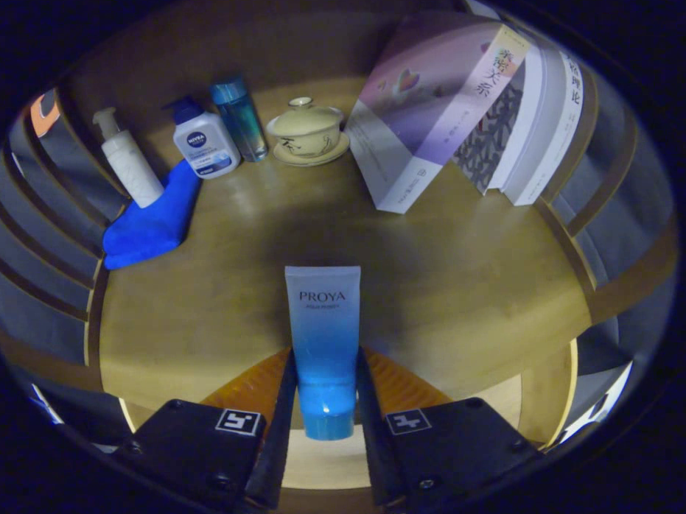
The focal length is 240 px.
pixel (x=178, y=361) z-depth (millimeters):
140
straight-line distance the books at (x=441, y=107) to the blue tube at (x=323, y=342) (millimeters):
176
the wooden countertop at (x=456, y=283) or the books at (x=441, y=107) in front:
books
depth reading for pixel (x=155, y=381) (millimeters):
127
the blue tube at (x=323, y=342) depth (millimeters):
115
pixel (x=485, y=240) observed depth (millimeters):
182
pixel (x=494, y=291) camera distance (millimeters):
158
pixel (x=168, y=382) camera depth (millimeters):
129
